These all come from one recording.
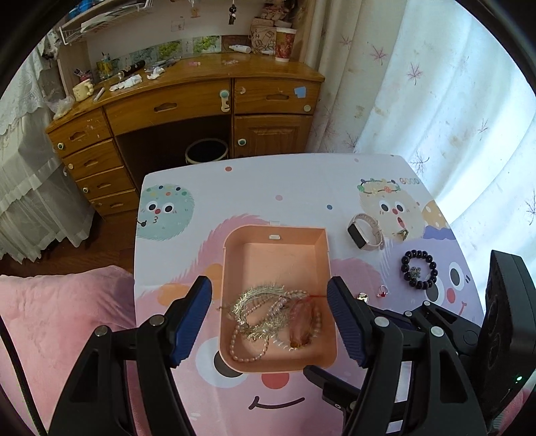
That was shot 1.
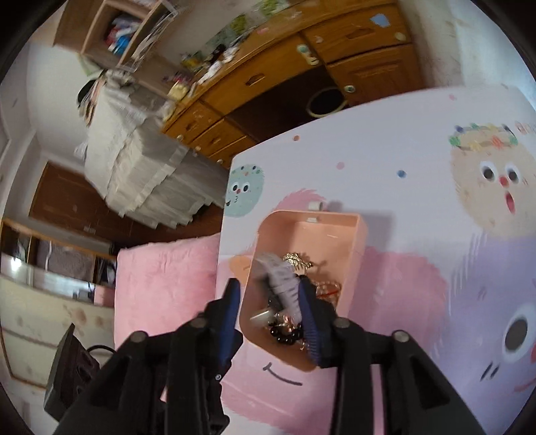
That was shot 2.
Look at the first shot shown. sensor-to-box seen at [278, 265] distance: 284 millimetres.
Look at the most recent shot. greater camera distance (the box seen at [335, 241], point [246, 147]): Point [246, 147].
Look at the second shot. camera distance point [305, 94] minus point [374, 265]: 738 millimetres.
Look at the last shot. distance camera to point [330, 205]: 267 millimetres.
